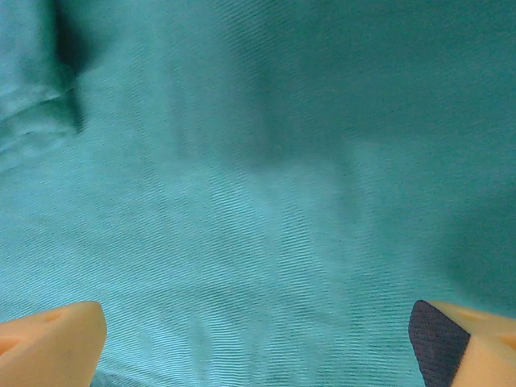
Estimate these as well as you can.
Determine the lateral and vertical displacement of the end effector required to align it with the smooth long pants located at column 258, row 160 in the gripper frame.
A) left: 0.00 m, up: 0.02 m
B) left: 0.00 m, down: 0.02 m
A) left: 0.00 m, up: 0.02 m
Is the smooth long pants located at column 258, row 160 beyond where the jaws end up after a 0.16 m advance along their pointing direction?
A) No
B) Yes
A) No
